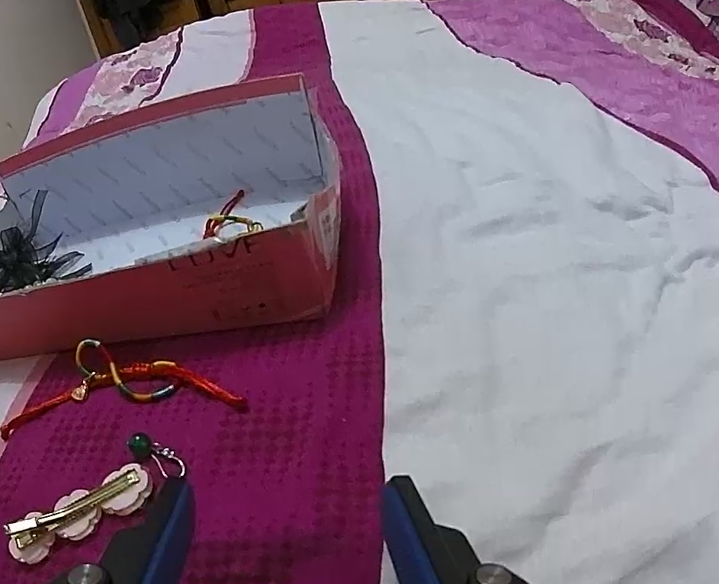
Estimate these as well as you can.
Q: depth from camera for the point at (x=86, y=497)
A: 13.3 centimetres
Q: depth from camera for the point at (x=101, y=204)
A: 33.6 centimetres
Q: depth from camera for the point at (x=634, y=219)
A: 24.5 centimetres
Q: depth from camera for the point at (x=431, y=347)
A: 18.3 centimetres
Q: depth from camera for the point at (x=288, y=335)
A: 20.4 centimetres
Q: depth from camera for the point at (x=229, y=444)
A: 15.6 centimetres
